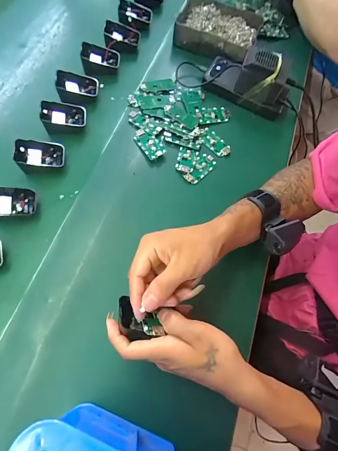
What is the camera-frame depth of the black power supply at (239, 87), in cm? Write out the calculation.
Edges: (215, 58), (288, 93)
Physical span across the line of sight: about 14.4 cm
Span in pixels = sqrt((288 - 215)^2 + (93 - 58)^2) = 81 px
Focal length: about 290 px
Depth = focal length * physical span / span in pixels = 290 * 14.4 / 81 = 51.6 cm
